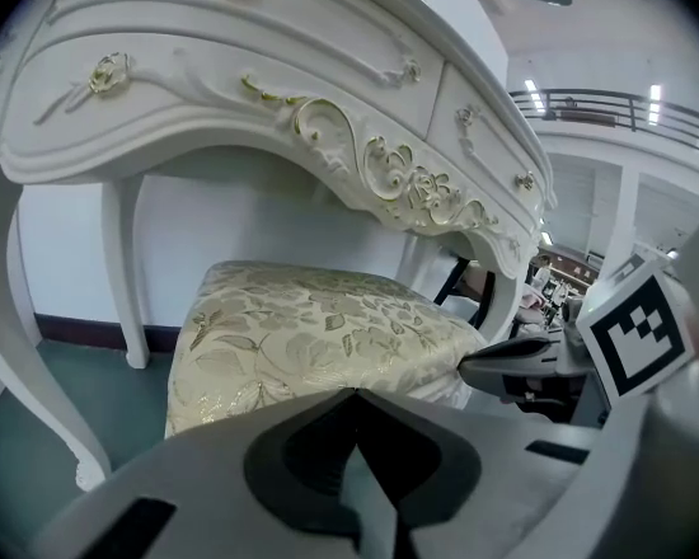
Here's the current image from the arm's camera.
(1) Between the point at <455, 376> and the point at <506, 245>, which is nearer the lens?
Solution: The point at <455, 376> is closer to the camera.
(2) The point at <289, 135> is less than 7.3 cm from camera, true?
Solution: no
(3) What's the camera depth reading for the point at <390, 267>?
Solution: That's 80.3 cm.
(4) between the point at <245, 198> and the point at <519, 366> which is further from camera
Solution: That's the point at <245, 198>.
